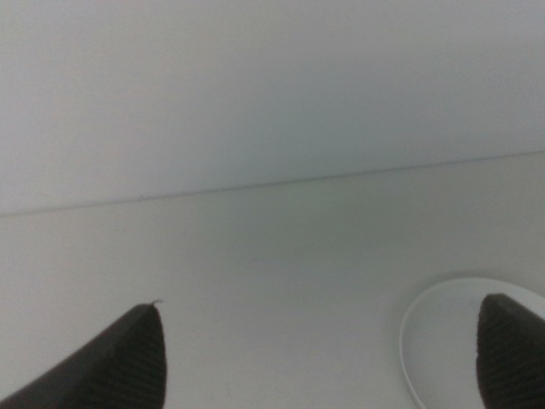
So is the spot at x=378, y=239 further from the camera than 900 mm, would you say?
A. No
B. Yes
A
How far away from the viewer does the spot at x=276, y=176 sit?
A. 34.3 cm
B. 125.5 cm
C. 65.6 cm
C
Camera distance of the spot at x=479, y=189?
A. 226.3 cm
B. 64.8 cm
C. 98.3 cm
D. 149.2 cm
B
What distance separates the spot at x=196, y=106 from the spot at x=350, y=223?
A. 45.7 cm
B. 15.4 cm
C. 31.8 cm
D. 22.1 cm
D
